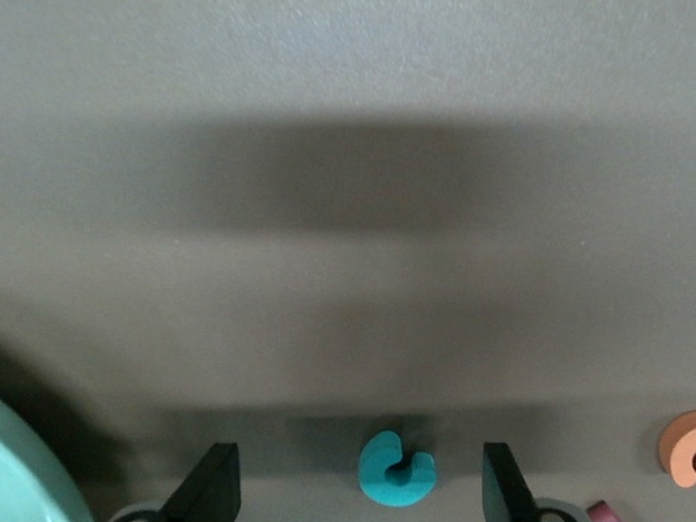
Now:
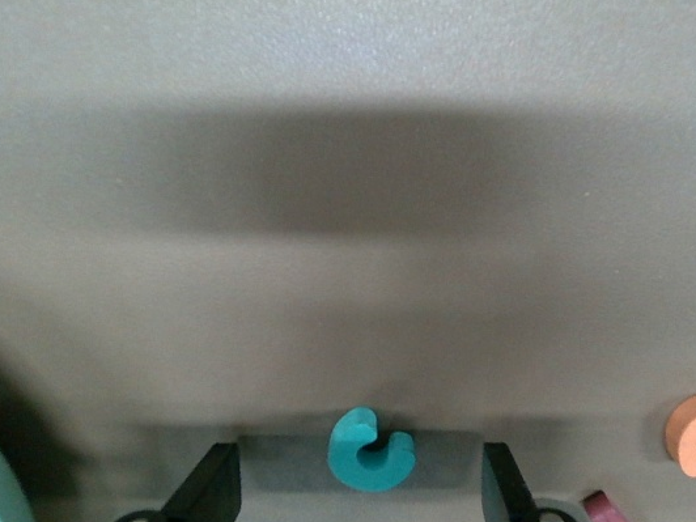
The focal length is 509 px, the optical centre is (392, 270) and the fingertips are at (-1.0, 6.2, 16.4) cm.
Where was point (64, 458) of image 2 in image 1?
[103, 446]
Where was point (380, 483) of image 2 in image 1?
[403, 497]
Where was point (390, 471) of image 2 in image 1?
[413, 488]
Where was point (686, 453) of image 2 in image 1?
[677, 466]
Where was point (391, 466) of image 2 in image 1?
[414, 483]
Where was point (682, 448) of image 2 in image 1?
[673, 461]
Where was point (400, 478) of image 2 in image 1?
[422, 493]
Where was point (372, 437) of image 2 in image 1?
[398, 458]
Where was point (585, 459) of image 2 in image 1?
[586, 467]
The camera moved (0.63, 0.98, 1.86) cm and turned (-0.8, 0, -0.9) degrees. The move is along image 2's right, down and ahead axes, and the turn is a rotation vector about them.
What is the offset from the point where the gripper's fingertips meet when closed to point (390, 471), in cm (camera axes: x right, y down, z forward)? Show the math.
Same point in image 1: (413, 488)
Lens distortion: small
With the camera's turn undone = (413, 488) rotated by (0.8, 0, 0.9) degrees = (410, 480)
Shift in x = 410 - 390 = 20 px
Pixels from centre = 410 - 392 = 18 px
Depth = (focal length × move right - pixels from centre × move ahead) / shift = (509 × 0.63 - 18 × 1.86) / 20 = (320.67 - 33.48) / 20 = 287.19 / 20 = 14.4 cm
Right of the camera = (x - centre x) × depth / focal length = (390 - 392) × 14.4 / 509 = -0.1 cm
Down from the camera = (y - centre y) × depth / focal length = (471 - 270) × 14.4 / 509 = 5.7 cm
From the fingertips = (right, down, depth) - fingertips = (-0.1, 5.7, 14.4) - (-1.0, 6.2, 16.4) = (0.9, -0.5, -2.0) cm
Is that point where the fingertips would close? yes
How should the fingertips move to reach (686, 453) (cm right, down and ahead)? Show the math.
Same point in image 1: (677, 466)
Lens distortion: small
With the camera's turn undone = (677, 466) rotated by (0.8, 0, 0.9) degrees = (672, 462)
Shift in x = 672 - 686 = -14 px
Pixels from centre = 672 - 392 = 280 px
Depth = (focal length × move right - pixels from centre × move ahead) / shift = (509 × 0.63 - 280 × 1.86) / (-14) = (320.67 - 520.8) / (-14) = -200.13 / (-14) = 14.3 cm
Right of the camera ≈ 8.4 cm
Down from the camera ≈ 5.2 cm
From the fingertips = (right, down, depth) - fingertips = (8.4, 5.2, 14.3) - (-1.0, 6.2, 16.4) = (9.4, -1.0, -2.1) cm
Is that point where the fingertips would close? no
